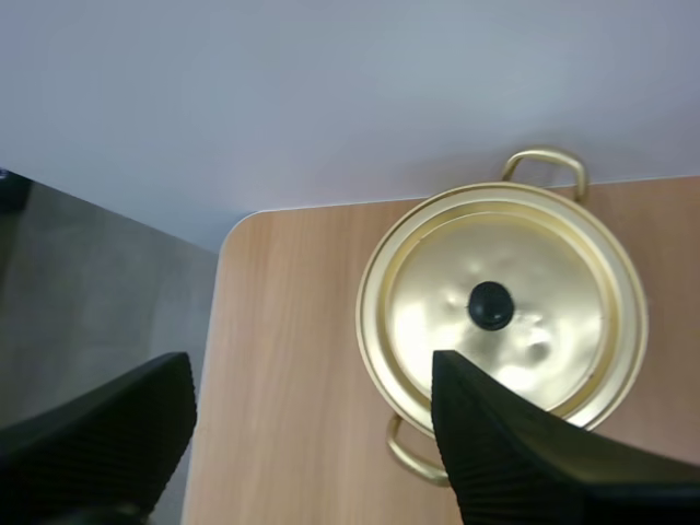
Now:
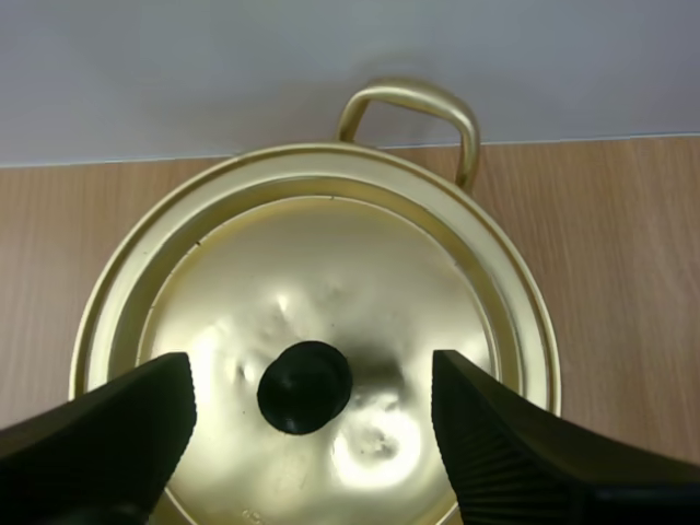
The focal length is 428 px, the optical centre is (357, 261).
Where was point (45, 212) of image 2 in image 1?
[305, 236]
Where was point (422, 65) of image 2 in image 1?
[551, 138]
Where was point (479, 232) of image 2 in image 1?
[589, 228]
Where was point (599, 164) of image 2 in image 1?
[688, 194]
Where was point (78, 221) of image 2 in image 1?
[324, 240]
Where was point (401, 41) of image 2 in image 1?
[539, 127]
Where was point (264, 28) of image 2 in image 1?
[467, 127]
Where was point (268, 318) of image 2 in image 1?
[464, 275]
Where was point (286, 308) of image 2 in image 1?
[474, 271]
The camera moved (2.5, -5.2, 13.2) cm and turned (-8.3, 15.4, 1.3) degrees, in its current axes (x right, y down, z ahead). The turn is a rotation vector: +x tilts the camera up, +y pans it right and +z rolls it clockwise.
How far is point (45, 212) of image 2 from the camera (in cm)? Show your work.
Same point in image 1: (305, 236)
Lens distortion: small
With the camera's turn undone = (305, 236) rotated by (8.3, -15.4, -1.3) degrees = (177, 171)
Shift in x = 177 - 45 = 132 px
Pixels from centre = 177 - 357 = -180 px
Depth = (focal length * move right - pixels from centre * move ahead) / shift = (428 * 2.5 - (-180) * 13.2) / 132 = (1070 - (-2376)) / 132 = 3446 / 132 = 26.1 cm
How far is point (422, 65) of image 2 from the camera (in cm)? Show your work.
Same point in image 1: (551, 138)
Lens distortion: small
With the camera's turn undone = (551, 138) rotated by (8.3, -15.4, -1.3) degrees = (427, 77)
Shift in y = 77 - 65 = 12 px
Pixels from centre = 77 - 261 = -184 px
Depth = (focal length * move down - pixels from centre * move ahead) / shift = (428 * (-5.2) - (-184) * 13.2) / 12 = (-2225.6 - (-2428.8)) / 12 = 203.2 / 12 = 16.9 cm
